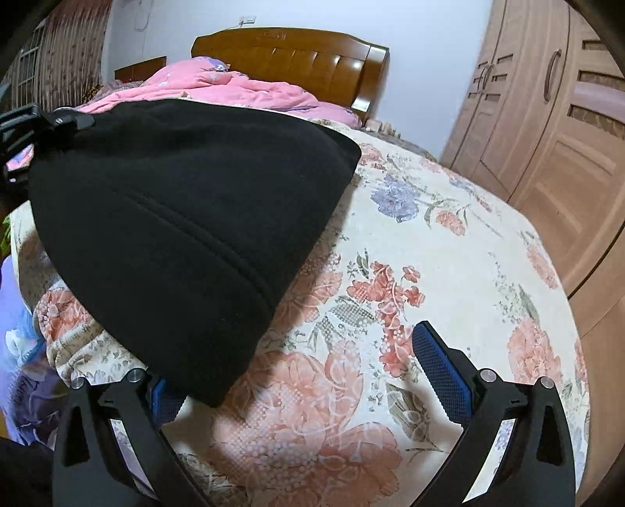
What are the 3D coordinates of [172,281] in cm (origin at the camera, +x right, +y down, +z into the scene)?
(-5.6, 0.9, 8.4)

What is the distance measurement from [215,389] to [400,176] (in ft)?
1.16

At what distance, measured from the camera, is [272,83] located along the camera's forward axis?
1.24m

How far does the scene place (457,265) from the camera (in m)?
0.22

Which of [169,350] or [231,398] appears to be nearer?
[169,350]

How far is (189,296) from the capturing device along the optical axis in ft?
0.28

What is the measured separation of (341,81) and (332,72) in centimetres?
10.0

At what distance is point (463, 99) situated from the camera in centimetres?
118.6

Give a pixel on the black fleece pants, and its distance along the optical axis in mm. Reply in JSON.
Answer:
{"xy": [184, 218], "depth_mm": 97}

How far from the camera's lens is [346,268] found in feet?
0.61

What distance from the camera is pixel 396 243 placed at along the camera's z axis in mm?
219

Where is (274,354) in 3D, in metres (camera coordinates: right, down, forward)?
(-0.023, 0.055, 0.130)

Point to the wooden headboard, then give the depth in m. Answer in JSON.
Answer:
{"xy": [297, 59], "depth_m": 1.313}

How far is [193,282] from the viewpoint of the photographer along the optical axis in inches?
3.44

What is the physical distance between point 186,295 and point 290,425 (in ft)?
0.27

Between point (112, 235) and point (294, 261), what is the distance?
10.0cm

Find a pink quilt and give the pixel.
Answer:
(219, 86)

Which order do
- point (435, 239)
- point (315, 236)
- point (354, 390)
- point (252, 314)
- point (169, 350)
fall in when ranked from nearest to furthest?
point (169, 350) → point (252, 314) → point (354, 390) → point (315, 236) → point (435, 239)

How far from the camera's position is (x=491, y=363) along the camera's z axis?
0.14 m

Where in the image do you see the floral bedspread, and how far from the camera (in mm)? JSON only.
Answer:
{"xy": [430, 242], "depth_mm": 233}

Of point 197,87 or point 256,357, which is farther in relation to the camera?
point 197,87
